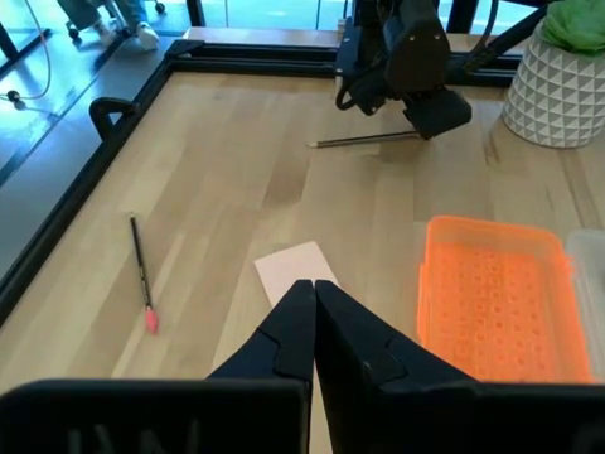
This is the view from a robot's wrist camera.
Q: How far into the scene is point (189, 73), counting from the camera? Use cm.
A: Looks like 74.1 cm.
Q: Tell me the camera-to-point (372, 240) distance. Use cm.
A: 48.6 cm, roughly.
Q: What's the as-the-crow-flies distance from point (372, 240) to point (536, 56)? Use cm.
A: I'd say 31.9 cm.
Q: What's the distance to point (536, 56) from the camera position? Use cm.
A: Its depth is about 53.5 cm.
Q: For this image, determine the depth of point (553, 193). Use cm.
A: About 52.8 cm.
